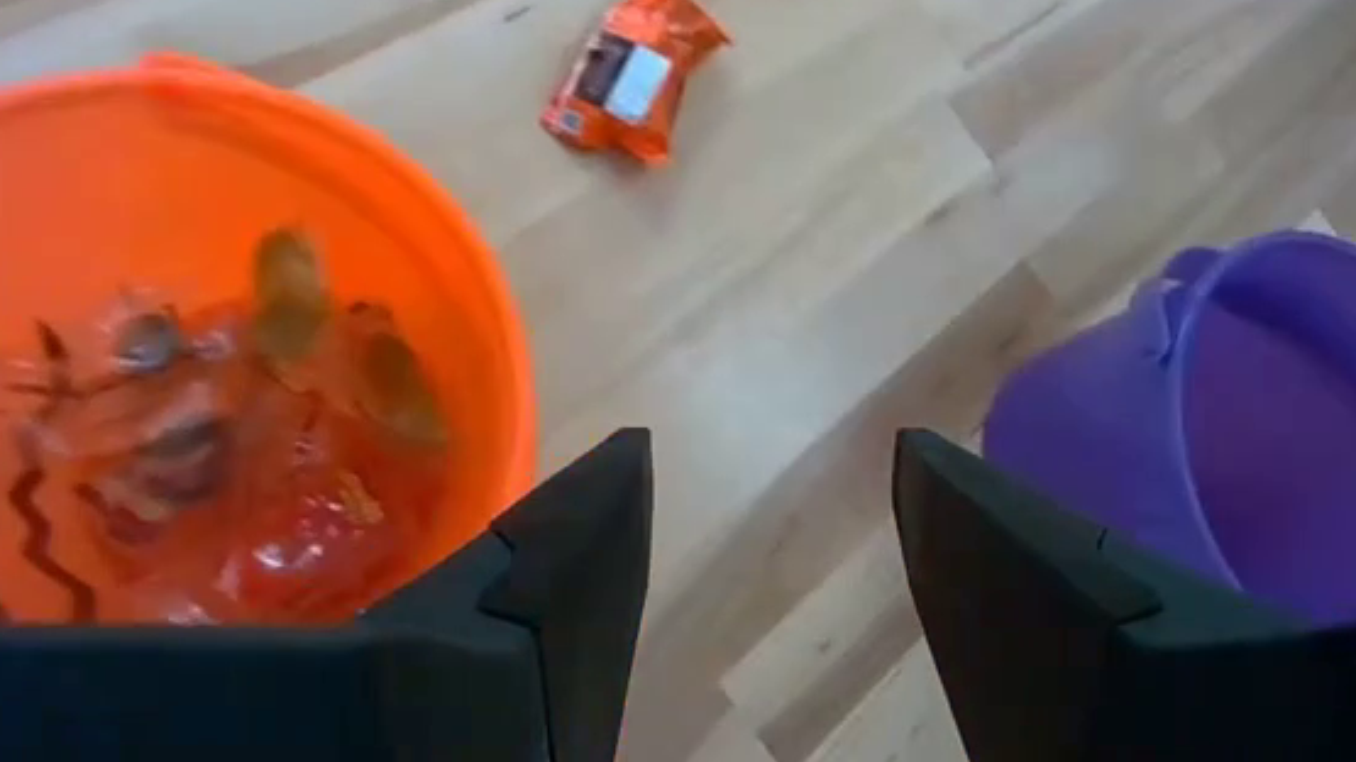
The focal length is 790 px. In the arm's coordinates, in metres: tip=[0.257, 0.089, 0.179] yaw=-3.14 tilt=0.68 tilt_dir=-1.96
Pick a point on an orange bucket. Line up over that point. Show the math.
Orange bucket: at (116, 177)
Where the gripper would land: (588, 519)
Offset right in the picture ≈ -0.128 m
Offset up in the picture ≈ 0.073 m
Picture right, in the arm's axes = (cos(yaw), sin(yaw)) = (cos(-3.14), sin(-3.14)) = (-1.000, -0.002)
Picture up, in the arm's axes = (-sin(yaw), cos(yaw)) = (0.002, -1.000)
Move = offset right × picture right + offset up × picture up = -0.128 × (-1.000, -0.002) + 0.073 × (0.002, -1.000) = (0.128, -0.073) m
Target = tip + move = (0.257, 0.089) + (0.128, -0.073) = (0.385, 0.016) m
Length of the move = √(0.128² + (-0.073)²) = 0.147 m
Lined up before the move (within 0.02 m)? 0.147 ≥ 0.02, so no
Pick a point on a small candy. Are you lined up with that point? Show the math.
Small candy: at (612, 108)
Where the gripper would land: (588, 519)
Offset right in the picture ≈ -0.002 m
Offset up in the picture ≈ 0.151 m
Picture right, in the arm's axes = (cos(yaw), sin(yaw)) = (cos(-3.14), sin(-3.14)) = (-1.000, -0.002)
Picture up, in the arm's axes = (-sin(yaw), cos(yaw)) = (0.002, -1.000)
Move = offset right × picture right + offset up × picture up = -0.002 × (-1.000, -0.002) + 0.151 × (0.002, -1.000) = (0.002, -0.151) m
Target = tip + move = (0.257, 0.089) + (0.002, -0.151) = (0.259, -0.062) m
Length of the move = √(0.002² + (-0.151)²) = 0.151 m
Lined up (within 0.02 m)? 0.151 ≥ 0.02, so no
